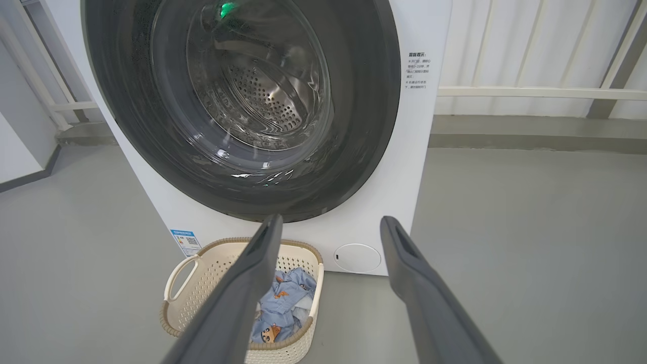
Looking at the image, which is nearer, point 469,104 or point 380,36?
point 380,36

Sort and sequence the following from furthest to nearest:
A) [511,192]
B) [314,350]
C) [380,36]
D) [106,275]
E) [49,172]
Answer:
[49,172], [511,192], [106,275], [314,350], [380,36]

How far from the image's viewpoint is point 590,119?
1103 mm

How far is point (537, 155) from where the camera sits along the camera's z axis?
3.325 feet

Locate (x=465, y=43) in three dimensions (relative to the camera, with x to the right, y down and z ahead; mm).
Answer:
(606, -579, 1027)

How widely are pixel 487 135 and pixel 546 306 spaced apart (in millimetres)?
753

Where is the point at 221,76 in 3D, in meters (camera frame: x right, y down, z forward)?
(-0.176, -0.182, 0.433)

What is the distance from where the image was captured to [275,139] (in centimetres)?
47.4

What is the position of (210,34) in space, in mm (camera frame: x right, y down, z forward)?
(-174, -229, 385)

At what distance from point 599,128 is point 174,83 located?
158.1 cm

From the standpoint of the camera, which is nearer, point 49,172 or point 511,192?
point 511,192

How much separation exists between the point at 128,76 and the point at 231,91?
0.155 m

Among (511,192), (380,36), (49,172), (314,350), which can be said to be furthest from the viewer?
(49,172)

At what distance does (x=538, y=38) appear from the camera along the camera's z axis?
913 mm

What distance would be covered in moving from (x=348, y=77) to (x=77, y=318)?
0.794m

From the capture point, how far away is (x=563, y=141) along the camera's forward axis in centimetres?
99.9

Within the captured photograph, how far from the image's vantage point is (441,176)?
93.5 cm

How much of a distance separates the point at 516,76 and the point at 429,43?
105.2 centimetres

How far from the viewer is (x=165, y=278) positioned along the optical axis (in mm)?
636

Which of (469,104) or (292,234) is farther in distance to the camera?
(469,104)

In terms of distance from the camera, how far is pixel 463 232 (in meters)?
0.698

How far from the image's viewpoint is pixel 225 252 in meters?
0.572

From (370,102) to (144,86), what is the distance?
0.359 m
